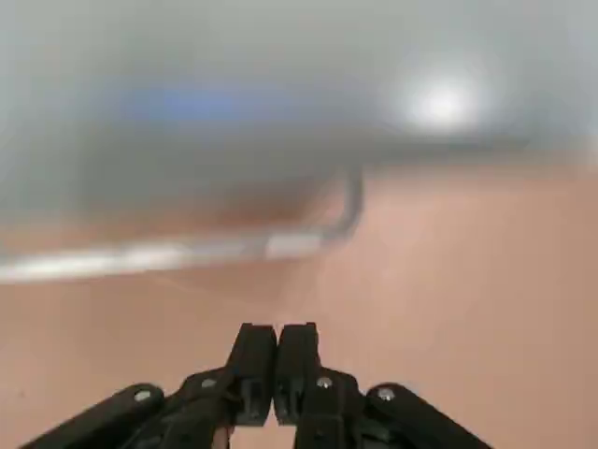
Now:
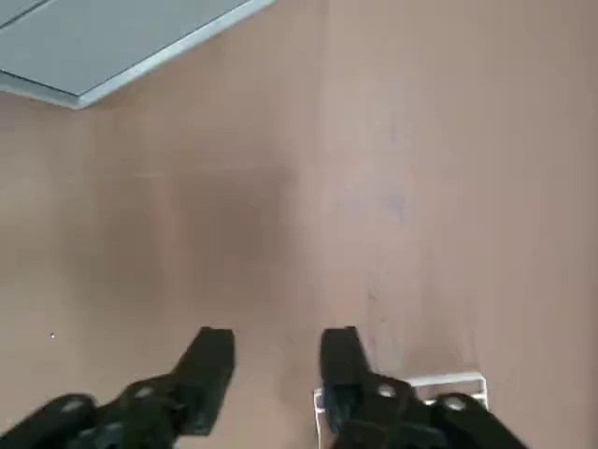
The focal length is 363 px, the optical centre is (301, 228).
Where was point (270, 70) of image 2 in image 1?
[334, 231]
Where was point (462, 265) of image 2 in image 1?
out of view
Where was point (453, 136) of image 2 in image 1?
[498, 363]
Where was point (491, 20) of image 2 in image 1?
[584, 267]
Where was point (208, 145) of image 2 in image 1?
[243, 279]
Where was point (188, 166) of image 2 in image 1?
[214, 291]
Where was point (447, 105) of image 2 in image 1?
[503, 332]
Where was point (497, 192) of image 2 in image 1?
[522, 432]
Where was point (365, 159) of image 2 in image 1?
[399, 352]
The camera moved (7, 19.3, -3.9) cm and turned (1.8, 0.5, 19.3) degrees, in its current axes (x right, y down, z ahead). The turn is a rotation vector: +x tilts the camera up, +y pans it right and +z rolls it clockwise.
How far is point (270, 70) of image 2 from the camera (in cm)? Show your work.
Match in image 1: (334, 231)
Lens distortion: small
Without the rotation = (334, 231) rotated by (-1.8, -0.5, -19.3) degrees = (332, 232)
Parallax in y = 232 − 70 = 162 px
Pixels from centre = 232 − 228 = 4 px
Depth = (focal length × move down − pixels from centre × move ahead) / parallax = (363 × 19.3 − 4 × (-3.9)) / 162 = (7005.9 − (-15.6)) / 162 = 7021.5 / 162 = 43.3 cm
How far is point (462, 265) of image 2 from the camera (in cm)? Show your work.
Match in image 1: out of view, so can't triangulate
Depth ≈ 45.8 cm
